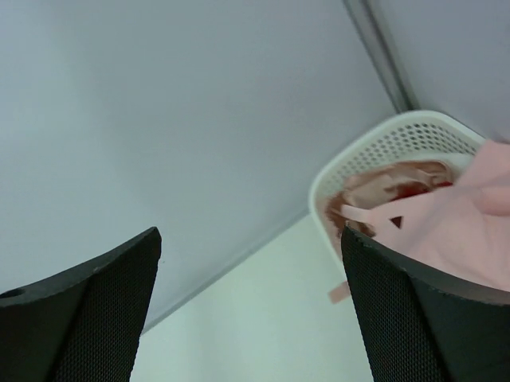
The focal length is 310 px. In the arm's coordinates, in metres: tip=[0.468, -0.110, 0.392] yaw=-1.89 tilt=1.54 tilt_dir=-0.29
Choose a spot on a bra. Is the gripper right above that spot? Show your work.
Bra: pixel (459, 227)
Where the gripper would land: (430, 356)
Error right in the image ≈ 0.088 m
Error up in the image ≈ 0.093 m
Image right, in the arm's axes = (cos(yaw), sin(yaw)) = (cos(-1.89), sin(-1.89)) = (-0.314, -0.949)
Image up, in the arm's axes = (-sin(yaw), cos(yaw)) = (0.949, -0.314)
Move = error right × image right + error up × image up = 0.088 × (-0.314, -0.949) + 0.093 × (0.949, -0.314) = (0.061, -0.113) m
Target = tip + move = (0.468, -0.110) + (0.061, -0.113) = (0.529, -0.223) m
Length of the move = √(0.061² + (-0.113)²) = 0.128 m
Lined up (within 0.02 m)? 0.128 ≥ 0.02, so no
